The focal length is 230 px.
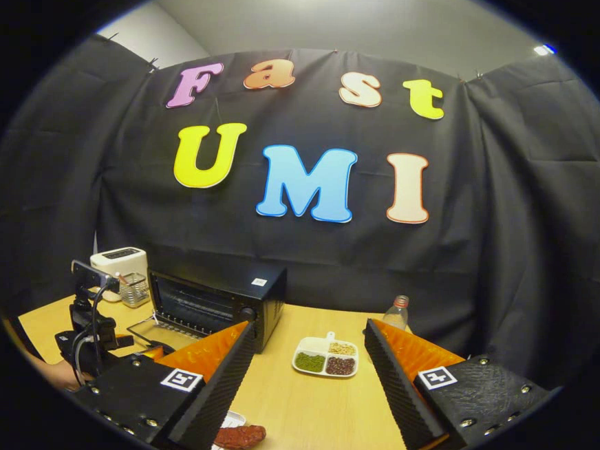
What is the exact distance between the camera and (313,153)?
0.74 meters

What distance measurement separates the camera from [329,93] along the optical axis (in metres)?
0.75

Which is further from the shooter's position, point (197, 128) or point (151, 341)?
point (197, 128)

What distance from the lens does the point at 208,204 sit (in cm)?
77.4

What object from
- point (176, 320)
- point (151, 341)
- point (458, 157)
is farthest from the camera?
point (458, 157)

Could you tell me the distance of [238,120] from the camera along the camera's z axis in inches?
30.33

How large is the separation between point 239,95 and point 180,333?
1.00m

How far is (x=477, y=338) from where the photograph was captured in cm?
53.5

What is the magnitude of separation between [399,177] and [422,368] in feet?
2.48

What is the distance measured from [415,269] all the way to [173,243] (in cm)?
92.5

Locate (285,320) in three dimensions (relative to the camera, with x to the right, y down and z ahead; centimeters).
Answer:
(-4.4, 32.3, 60.5)

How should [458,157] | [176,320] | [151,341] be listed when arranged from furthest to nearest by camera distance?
1. [458,157]
2. [176,320]
3. [151,341]

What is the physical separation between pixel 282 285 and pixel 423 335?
23.23 inches

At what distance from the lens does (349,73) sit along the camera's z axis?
2.460 feet

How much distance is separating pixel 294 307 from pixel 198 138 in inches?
32.41

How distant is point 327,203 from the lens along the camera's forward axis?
2.407ft

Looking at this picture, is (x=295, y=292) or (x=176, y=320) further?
(x=295, y=292)

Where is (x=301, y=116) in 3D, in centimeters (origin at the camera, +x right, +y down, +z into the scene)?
(0.0, -46.8, 75.2)

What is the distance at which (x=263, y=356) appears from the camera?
16.74 inches

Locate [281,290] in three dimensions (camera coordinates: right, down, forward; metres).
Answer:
(-0.052, 0.197, 0.572)

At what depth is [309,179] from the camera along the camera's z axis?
0.74 m

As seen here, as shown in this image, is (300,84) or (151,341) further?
(300,84)

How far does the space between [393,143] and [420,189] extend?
8.55 inches
